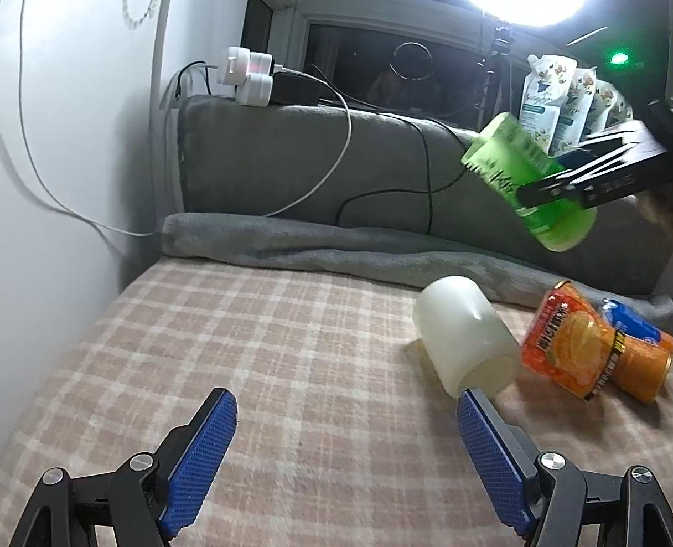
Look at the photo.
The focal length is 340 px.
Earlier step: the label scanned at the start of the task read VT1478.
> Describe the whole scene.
A gripper with two fingers faces a cloth-covered surface with a pale cylinder and some brightly coloured containers on it. On the right, another black gripper holds up a tilted green container. Grey padding, trailing cables, a bright lamp and a dark window are behind them.
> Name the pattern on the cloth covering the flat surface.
Plaid checks
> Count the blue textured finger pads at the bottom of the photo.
Two
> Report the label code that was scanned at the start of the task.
The scanned label code was VT1478.
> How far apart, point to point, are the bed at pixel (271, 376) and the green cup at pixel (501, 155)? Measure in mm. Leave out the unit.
256
